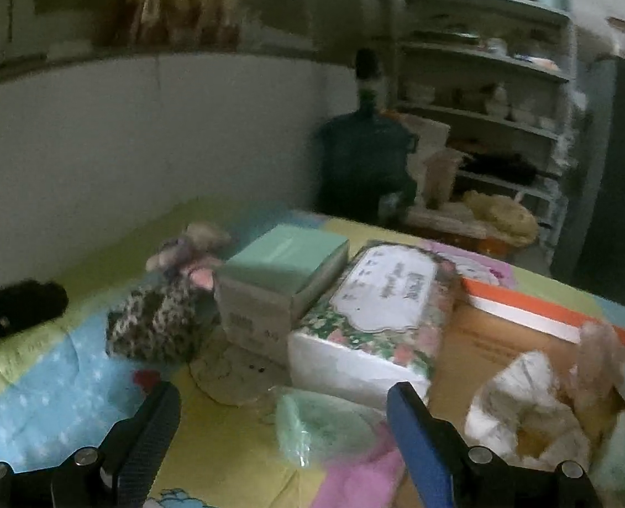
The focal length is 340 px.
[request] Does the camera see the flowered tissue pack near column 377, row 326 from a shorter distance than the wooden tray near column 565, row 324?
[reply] yes
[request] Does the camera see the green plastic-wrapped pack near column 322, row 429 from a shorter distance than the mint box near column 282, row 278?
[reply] yes
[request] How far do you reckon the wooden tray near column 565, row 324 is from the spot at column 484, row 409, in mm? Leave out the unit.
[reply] 152
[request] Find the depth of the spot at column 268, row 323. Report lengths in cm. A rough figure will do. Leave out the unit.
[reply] 22
